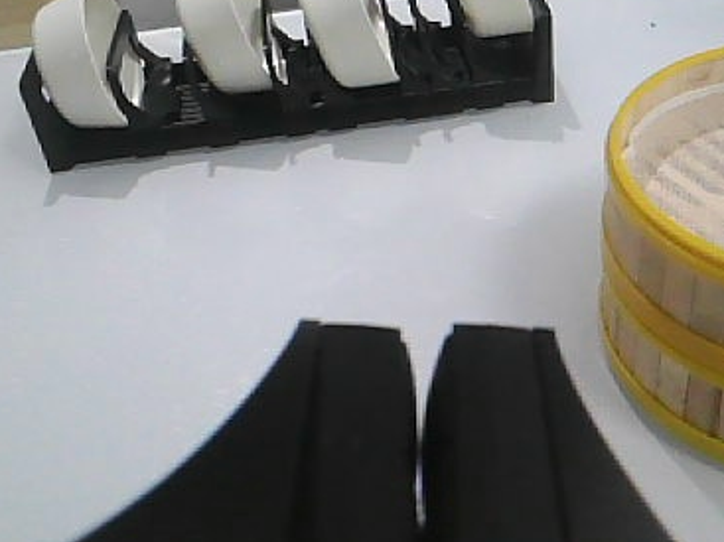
is the point at <8, 464> behind the point at <87, 113> depth-wise
A: Yes
B: No
Answer: B
Say how much deeper the point at <4, 474> sits than the point at <646, 233>.
A: 28.1 cm
B: 9.7 cm
C: 47.8 cm
D: 16.5 cm
Answer: B
Range to the point at <144, 454>?
A: 54.6 cm
B: 31.6 cm
C: 94.3 cm
Answer: A
